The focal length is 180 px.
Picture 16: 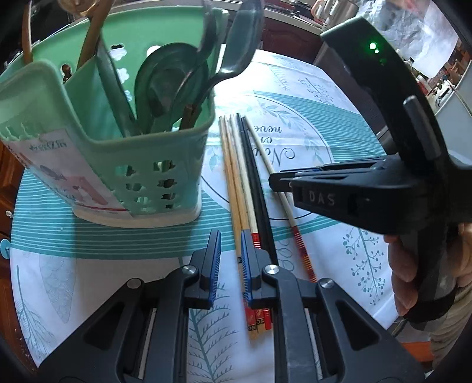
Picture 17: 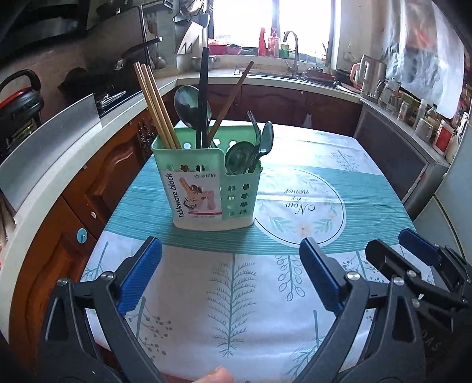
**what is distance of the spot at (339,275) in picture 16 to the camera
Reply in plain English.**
Around 17.4 cm.

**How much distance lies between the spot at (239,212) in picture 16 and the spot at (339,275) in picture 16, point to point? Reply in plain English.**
Best guess: 15.0 cm.

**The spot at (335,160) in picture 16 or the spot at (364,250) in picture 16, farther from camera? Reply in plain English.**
That would be the spot at (335,160) in picture 16.

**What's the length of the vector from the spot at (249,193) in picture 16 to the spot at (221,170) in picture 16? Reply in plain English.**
Close to 4.4 cm.

